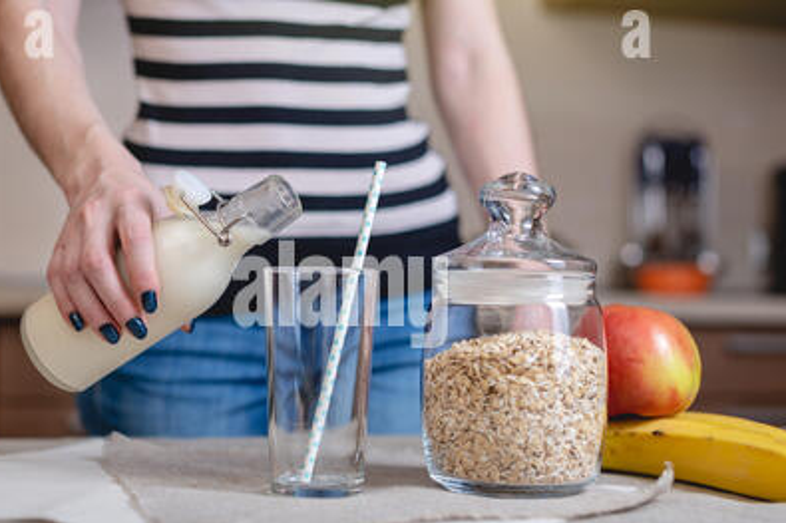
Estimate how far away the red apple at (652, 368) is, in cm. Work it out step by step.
Edge pixels: (652, 308), (652, 418)
True span ≈ 8.2 cm
Span in the image = 418 - 308 = 110 px
Focal length ≈ 1020 px
Depth = focal length * true span / span in the image = 1020 * 8.2 / 110 = 76.0 cm
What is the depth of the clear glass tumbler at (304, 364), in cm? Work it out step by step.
Edge pixels: (319, 266), (319, 496)
True span ≈ 14.6 cm
Span in the image = 496 - 266 = 230 px
Depth = focal length * true span / span in the image = 1020 * 14.6 / 230 = 64.7 cm
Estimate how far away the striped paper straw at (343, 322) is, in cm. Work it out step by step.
Edge pixels: (381, 160), (304, 482)
True span ≈ 20.8 cm
Span in the image = sqrt((381 - 304)^2 + (482 - 160)^2) = 331 px
Depth = focal length * true span / span in the image = 1020 * 20.8 / 331 = 64.1 cm
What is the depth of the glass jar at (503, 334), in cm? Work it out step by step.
Edge pixels: (515, 172), (515, 494)
True span ≈ 20.9 cm
Span in the image = 494 - 172 = 322 px
Depth = focal length * true span / span in the image = 1020 * 20.9 / 322 = 66.2 cm
